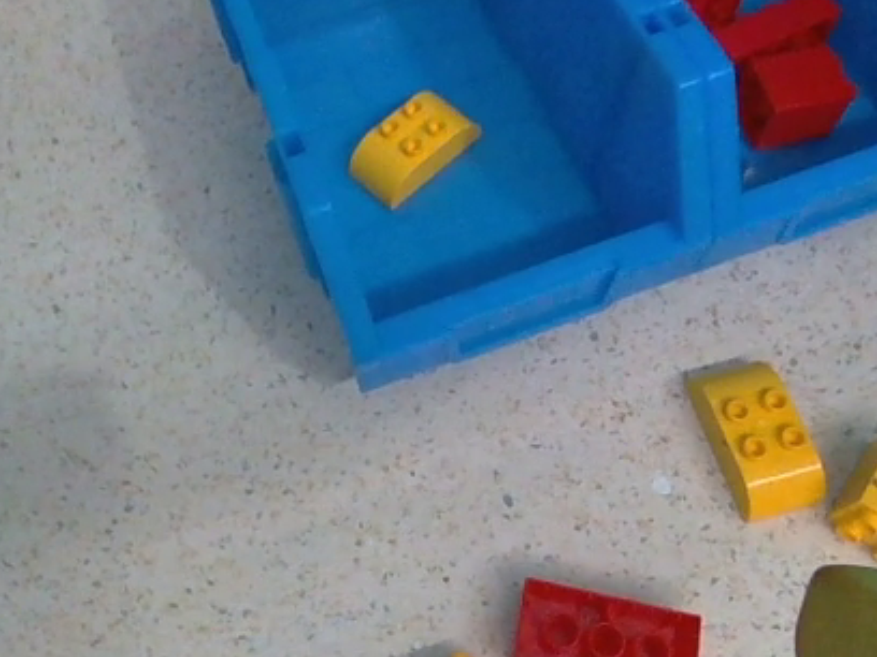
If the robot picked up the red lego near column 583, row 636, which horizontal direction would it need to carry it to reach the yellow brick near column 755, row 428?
Right.
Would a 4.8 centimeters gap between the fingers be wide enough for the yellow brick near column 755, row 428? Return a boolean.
True
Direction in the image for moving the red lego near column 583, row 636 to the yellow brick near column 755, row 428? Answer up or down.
Up.
